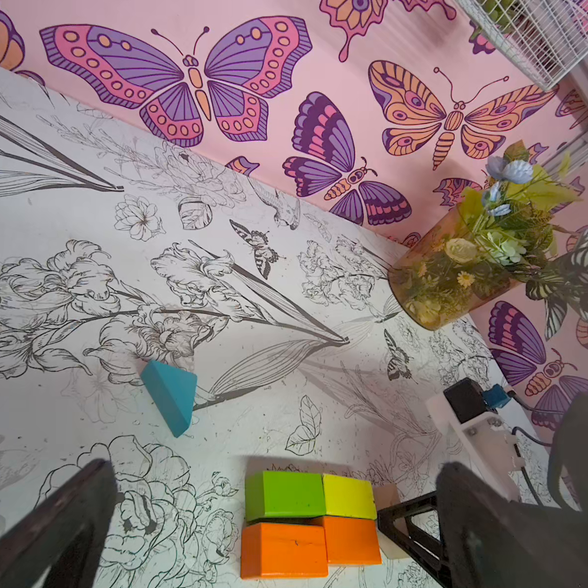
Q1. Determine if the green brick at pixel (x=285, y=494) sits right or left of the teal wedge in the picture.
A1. right

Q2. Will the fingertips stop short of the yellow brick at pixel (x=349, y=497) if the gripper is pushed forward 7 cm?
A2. Yes.

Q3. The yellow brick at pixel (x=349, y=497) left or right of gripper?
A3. right

